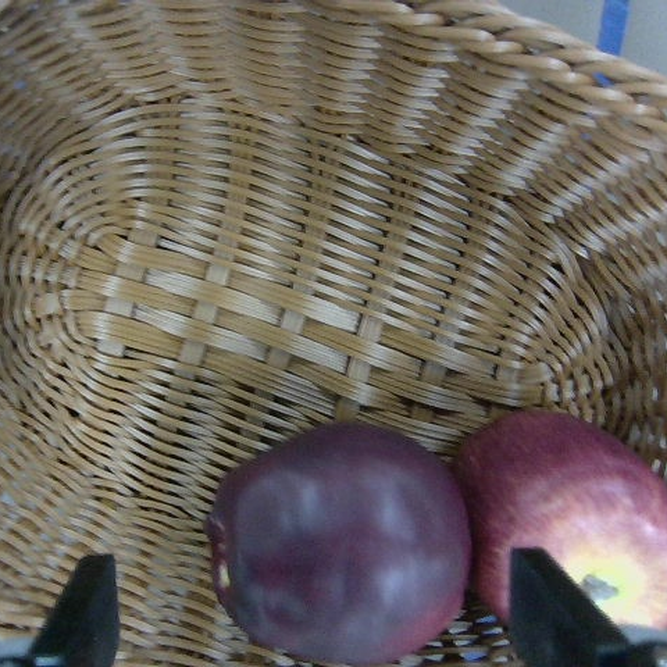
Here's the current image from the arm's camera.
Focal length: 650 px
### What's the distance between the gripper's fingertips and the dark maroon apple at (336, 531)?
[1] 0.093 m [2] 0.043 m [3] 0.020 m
2

